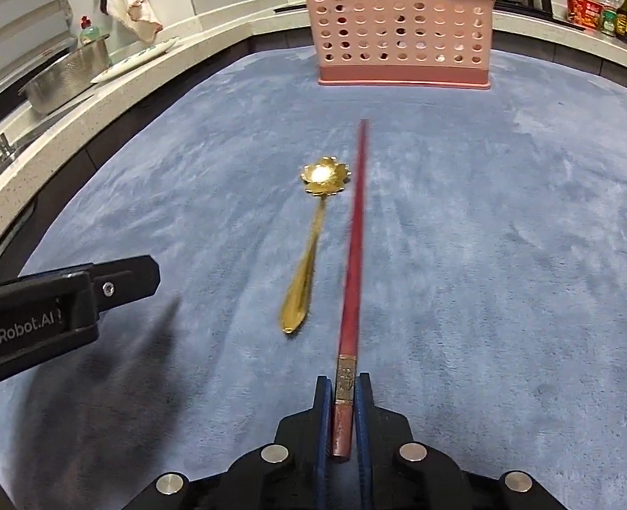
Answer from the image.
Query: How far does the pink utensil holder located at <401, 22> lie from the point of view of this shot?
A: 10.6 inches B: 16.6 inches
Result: A
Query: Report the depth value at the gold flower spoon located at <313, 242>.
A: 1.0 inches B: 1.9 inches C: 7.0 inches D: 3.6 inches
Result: C
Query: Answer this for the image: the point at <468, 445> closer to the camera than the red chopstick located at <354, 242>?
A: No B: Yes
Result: B
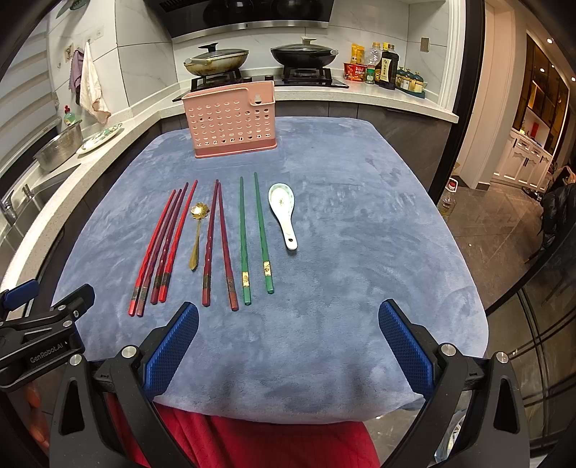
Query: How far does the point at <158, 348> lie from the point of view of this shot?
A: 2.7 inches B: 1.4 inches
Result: A
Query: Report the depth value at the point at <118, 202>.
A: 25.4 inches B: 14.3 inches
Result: B
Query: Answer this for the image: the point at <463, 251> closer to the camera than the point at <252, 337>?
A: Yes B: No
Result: B
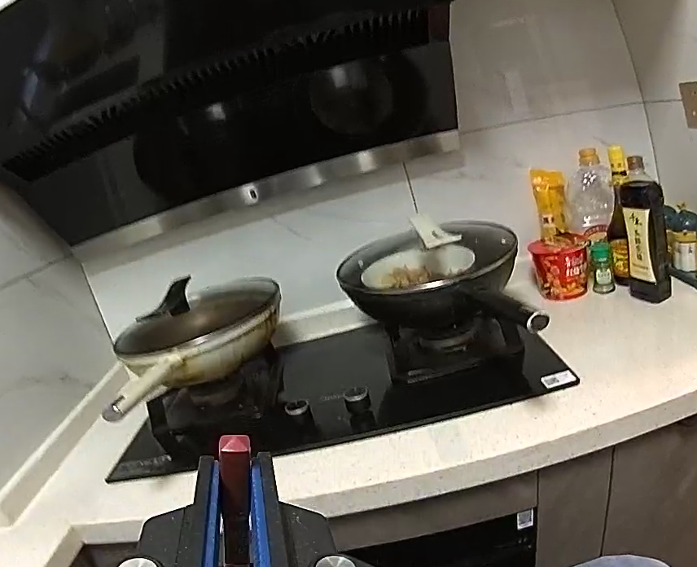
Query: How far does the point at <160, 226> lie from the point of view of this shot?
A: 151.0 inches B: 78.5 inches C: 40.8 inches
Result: C
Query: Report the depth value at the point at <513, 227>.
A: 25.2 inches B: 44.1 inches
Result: B
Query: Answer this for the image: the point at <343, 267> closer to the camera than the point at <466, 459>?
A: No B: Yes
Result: A
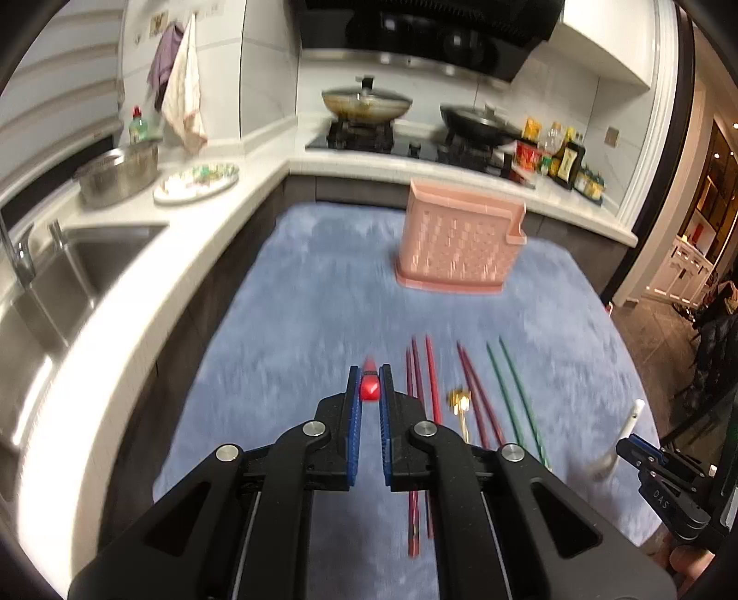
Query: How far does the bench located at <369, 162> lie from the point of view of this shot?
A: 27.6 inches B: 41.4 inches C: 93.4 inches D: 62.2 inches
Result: A
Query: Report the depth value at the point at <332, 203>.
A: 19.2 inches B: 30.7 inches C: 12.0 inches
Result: B
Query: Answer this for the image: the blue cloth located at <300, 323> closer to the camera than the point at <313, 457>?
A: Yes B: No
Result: B
